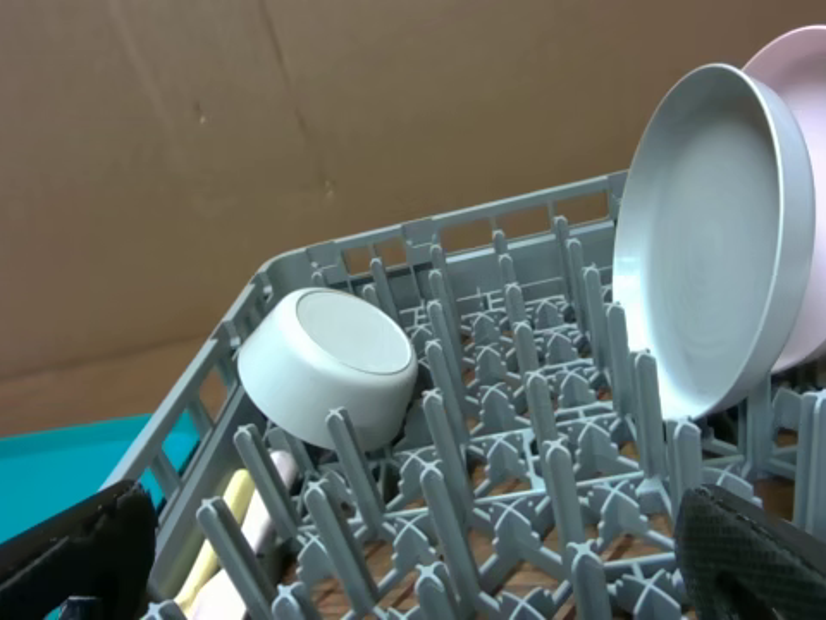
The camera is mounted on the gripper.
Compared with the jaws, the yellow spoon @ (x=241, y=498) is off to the left.
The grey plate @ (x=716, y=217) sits 29.6 cm from the camera.
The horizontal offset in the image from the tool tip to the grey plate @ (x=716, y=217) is 15.9 cm to the right.
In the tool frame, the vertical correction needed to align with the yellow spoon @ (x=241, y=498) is 18.2 cm down.
